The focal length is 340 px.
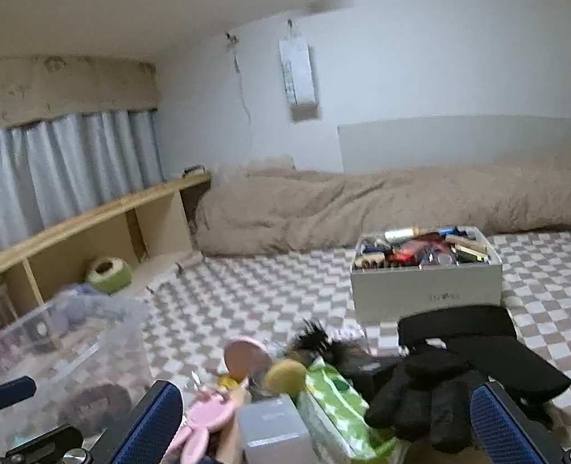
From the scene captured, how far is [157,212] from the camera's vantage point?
131.7 centimetres

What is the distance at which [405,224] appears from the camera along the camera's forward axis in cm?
105.4

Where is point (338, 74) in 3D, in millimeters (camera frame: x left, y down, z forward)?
(-195, -652, 1291)

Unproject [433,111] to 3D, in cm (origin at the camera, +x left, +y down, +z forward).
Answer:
(-56.4, -49.9, 121.6)

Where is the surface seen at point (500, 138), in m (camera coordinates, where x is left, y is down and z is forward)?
(-0.833, -0.410, 1.148)

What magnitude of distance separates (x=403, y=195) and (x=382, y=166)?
0.268 metres

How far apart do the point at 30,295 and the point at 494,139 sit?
1.613 metres

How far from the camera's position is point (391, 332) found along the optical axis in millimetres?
617

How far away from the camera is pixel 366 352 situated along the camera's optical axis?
49.4 cm

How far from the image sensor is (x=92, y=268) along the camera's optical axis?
1026 mm

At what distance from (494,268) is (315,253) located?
0.658 m

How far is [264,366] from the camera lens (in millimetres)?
478

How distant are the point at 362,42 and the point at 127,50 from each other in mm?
991

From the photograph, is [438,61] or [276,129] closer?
[438,61]

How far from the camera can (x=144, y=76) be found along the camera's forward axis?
1.472 meters

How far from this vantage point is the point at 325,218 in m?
1.172

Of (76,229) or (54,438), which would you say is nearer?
(54,438)

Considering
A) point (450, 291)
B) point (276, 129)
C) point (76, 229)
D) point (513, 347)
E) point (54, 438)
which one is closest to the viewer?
point (54, 438)

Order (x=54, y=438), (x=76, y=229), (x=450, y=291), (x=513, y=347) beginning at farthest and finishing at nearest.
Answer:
(x=76, y=229) > (x=450, y=291) > (x=513, y=347) > (x=54, y=438)

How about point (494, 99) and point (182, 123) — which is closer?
point (494, 99)

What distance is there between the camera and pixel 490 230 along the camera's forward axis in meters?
0.937

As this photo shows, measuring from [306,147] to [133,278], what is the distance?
854mm

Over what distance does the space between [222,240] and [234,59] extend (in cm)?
82.2
